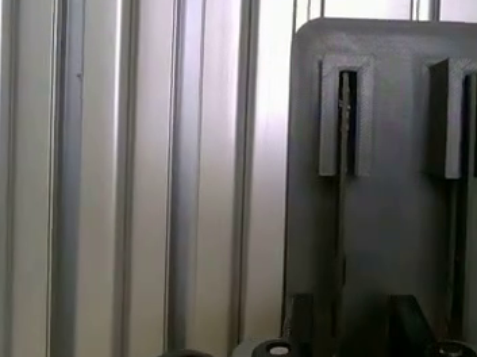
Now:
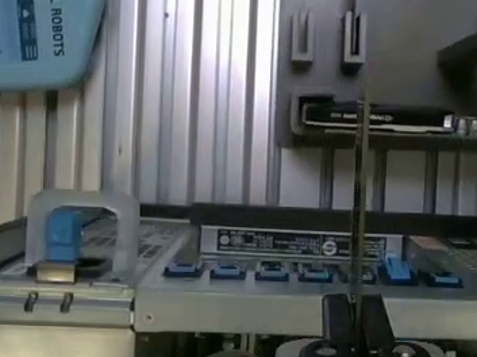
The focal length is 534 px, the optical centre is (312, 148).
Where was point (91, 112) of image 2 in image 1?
out of view
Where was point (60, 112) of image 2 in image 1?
out of view
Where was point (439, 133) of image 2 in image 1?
out of view
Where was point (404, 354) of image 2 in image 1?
on the gripper
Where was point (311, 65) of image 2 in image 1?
out of view
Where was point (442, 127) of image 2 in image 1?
out of view
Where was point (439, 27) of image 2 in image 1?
out of view
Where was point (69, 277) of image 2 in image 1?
out of view
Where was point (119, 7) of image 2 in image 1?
out of view
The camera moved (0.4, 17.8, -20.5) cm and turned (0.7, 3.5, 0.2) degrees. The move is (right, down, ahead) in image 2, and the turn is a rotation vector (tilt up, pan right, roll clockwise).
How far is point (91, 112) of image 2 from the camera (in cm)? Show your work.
Same point in image 1: out of view, so can't triangulate
Depth ≈ 37.8 cm
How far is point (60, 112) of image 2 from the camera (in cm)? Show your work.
Same point in image 1: out of view, so can't triangulate
Depth ≈ 37.7 cm
